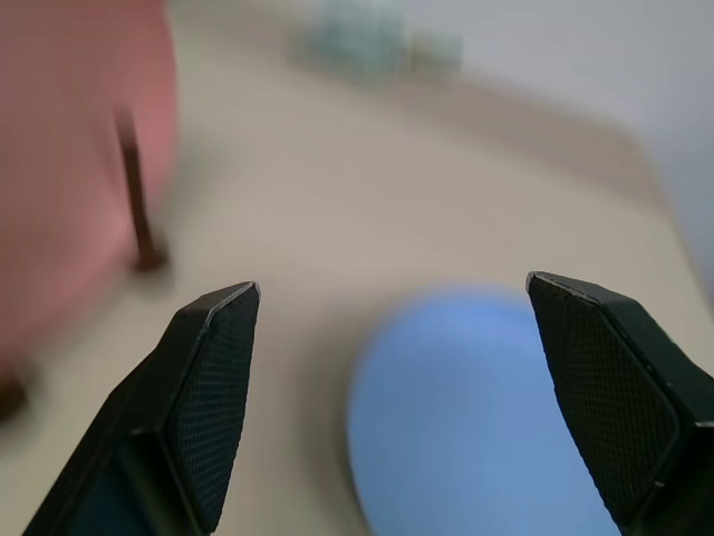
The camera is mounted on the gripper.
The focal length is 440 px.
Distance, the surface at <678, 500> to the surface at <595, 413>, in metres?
Close to 0.017 m.

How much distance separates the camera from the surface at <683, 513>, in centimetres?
That's 6.0 cm.

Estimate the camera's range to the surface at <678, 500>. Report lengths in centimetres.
6.0 cm.

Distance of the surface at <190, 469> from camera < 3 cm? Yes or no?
No

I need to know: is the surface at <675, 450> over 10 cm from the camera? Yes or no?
No

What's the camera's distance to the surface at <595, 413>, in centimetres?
That's 7.5 cm.

